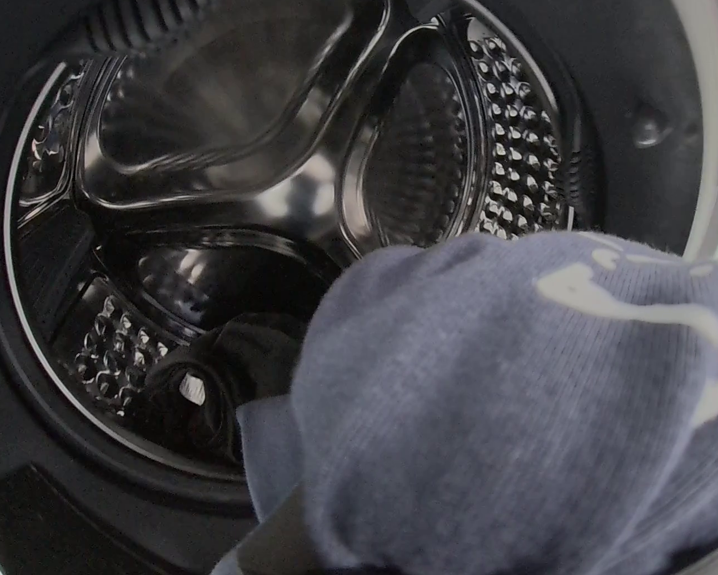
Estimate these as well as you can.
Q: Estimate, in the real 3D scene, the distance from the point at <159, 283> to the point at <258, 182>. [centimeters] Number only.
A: 18
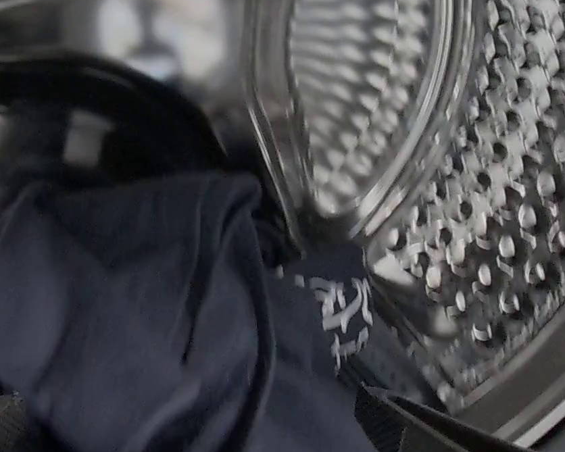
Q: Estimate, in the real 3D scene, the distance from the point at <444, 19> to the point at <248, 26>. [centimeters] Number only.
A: 20
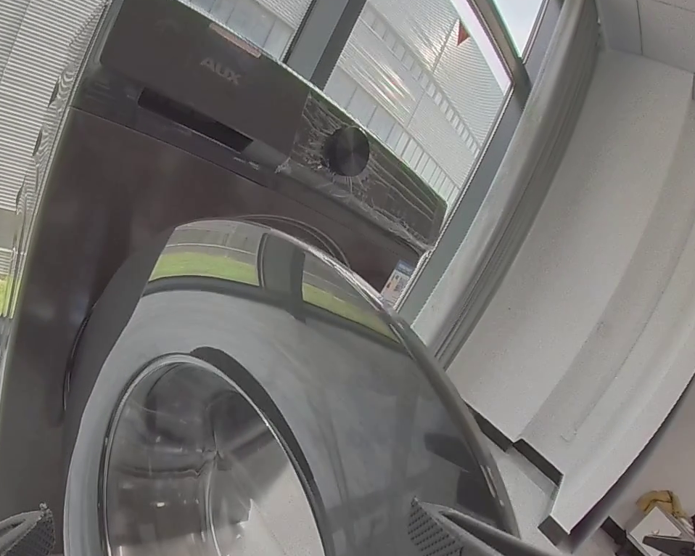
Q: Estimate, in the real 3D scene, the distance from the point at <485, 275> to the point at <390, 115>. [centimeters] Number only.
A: 123
